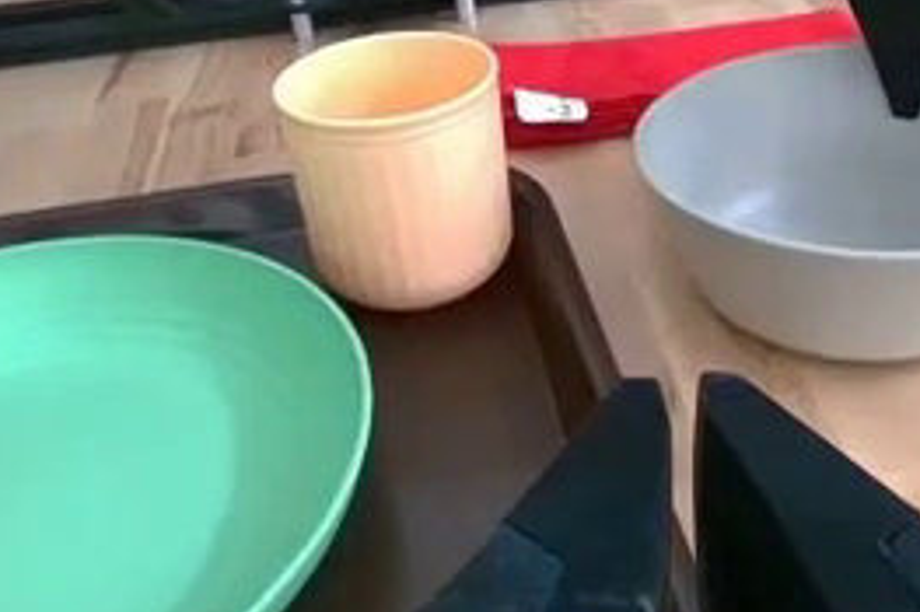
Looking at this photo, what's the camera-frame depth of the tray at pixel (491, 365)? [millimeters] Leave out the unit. 421
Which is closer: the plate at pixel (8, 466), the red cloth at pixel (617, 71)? plate
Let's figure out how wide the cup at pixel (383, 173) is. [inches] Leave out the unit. 3
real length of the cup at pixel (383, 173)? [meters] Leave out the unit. 0.11
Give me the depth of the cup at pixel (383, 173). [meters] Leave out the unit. 0.41
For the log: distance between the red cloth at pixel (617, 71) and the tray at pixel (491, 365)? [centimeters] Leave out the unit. 26
